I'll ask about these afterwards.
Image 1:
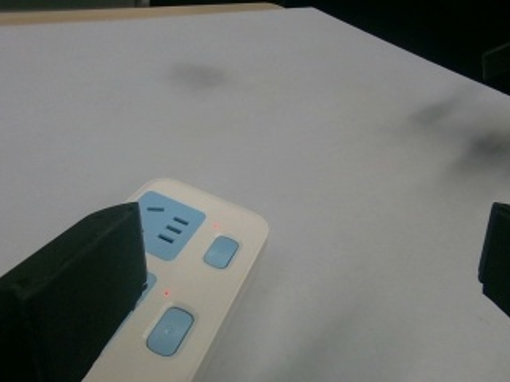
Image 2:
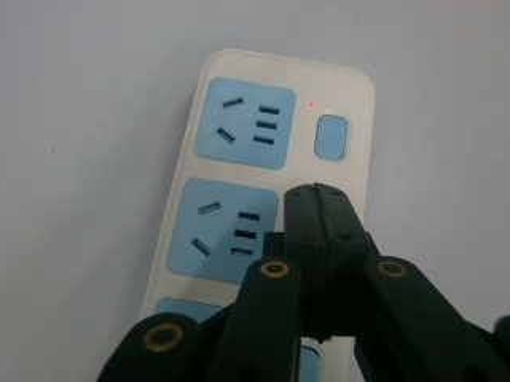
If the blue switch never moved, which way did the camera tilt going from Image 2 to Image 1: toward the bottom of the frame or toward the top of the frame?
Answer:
Toward the top of the frame
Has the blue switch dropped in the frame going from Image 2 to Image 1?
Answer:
Yes
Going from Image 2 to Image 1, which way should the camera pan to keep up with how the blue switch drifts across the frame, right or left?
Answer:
Left
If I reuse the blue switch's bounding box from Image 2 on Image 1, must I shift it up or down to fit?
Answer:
Down
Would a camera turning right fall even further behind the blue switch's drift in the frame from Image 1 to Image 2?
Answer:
No
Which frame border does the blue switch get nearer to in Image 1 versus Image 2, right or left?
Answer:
Left
